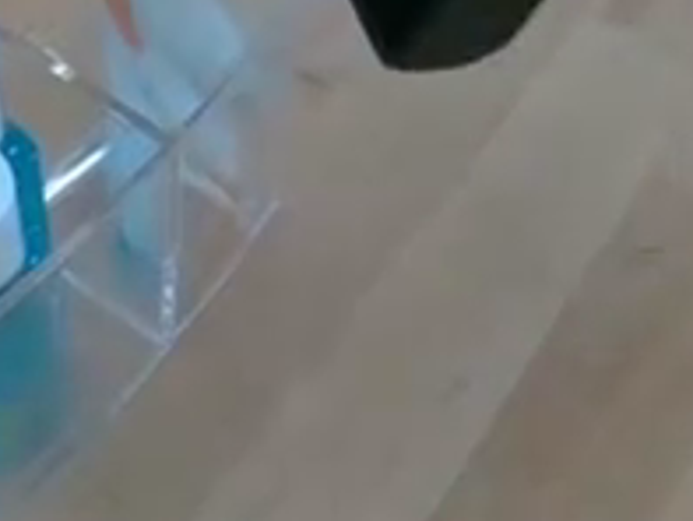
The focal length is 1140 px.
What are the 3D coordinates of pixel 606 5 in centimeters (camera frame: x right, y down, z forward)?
(8.6, -8.3, 39.1)

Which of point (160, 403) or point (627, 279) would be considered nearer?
point (160, 403)

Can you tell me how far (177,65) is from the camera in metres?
0.266

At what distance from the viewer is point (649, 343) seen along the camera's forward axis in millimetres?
312

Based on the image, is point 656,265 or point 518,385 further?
point 656,265

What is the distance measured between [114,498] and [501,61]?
18.8 cm

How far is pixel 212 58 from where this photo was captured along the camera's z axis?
0.267 m

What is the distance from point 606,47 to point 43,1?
0.178 metres

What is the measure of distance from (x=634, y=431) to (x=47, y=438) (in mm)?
148

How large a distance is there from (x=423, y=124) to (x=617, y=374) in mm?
96

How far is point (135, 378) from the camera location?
28.3 centimetres

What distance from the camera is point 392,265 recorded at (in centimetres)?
31.5

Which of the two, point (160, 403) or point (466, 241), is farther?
point (466, 241)

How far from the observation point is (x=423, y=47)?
0.543ft

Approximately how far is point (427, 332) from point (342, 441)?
0.041 metres

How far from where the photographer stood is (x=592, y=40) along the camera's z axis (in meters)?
0.379

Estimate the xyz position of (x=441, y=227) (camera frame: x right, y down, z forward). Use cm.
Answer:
(2.7, -0.9, 32.5)

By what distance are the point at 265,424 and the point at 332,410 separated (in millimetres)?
17

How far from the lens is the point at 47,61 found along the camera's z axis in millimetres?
337

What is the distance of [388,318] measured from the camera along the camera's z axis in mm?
305

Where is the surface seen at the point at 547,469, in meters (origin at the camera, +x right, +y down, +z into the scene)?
(0.050, 0.053, 0.284)
